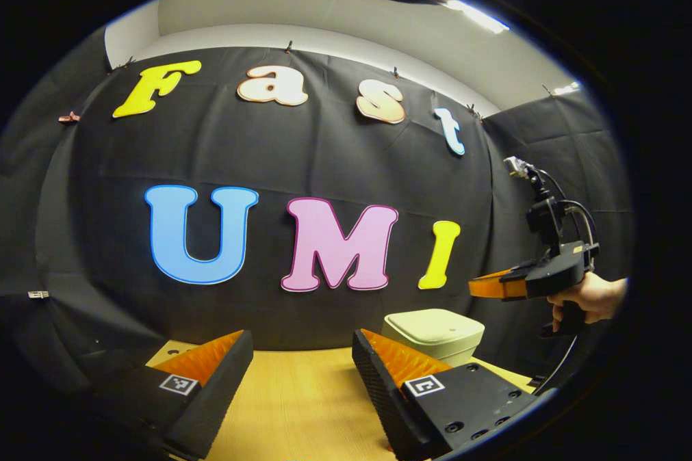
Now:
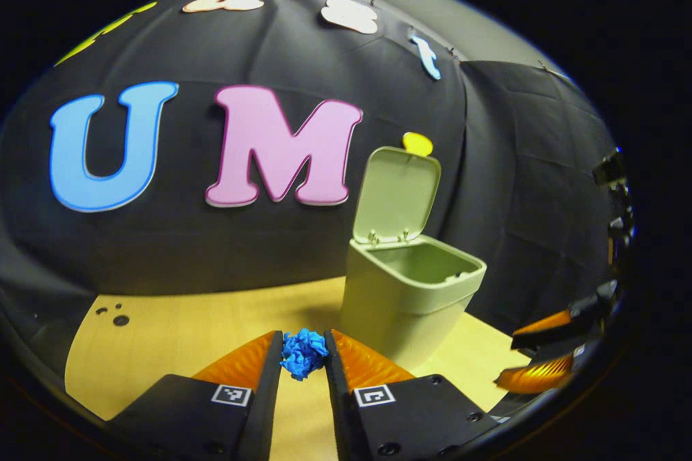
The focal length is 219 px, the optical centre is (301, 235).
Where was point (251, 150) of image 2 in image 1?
[315, 252]
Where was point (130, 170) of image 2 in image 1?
[225, 259]
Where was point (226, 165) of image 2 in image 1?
[296, 262]
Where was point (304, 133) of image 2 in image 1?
[354, 237]
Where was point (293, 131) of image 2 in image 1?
[346, 235]
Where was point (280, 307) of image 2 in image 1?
[329, 364]
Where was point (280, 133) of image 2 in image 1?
[336, 237]
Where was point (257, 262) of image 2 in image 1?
[313, 331]
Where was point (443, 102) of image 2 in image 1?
[469, 178]
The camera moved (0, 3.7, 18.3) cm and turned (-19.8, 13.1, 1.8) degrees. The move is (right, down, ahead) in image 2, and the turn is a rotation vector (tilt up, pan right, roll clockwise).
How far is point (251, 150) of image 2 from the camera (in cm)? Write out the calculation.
Same point in image 1: (315, 252)
Lens distortion: too large to triangulate
Depth: about 42.6 cm
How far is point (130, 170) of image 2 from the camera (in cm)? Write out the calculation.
Same point in image 1: (225, 259)
Lens distortion: too large to triangulate
Depth: about 32.0 cm
